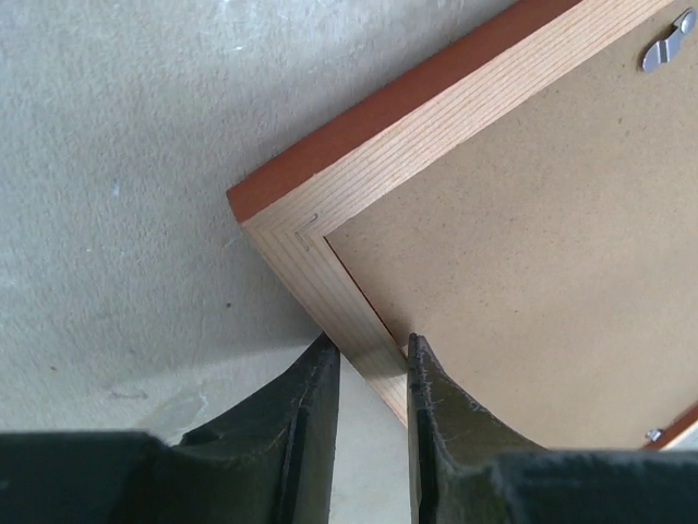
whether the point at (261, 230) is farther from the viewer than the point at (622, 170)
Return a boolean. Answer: false
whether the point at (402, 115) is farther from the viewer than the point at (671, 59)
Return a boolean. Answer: false
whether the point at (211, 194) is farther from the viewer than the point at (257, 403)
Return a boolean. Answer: true
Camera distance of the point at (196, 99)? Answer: 0.105 m
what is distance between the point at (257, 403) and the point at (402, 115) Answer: 0.070 m
